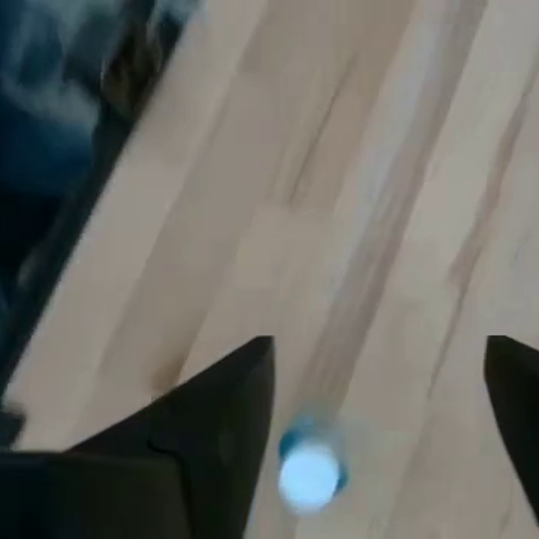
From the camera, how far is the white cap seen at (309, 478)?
About 186 millimetres
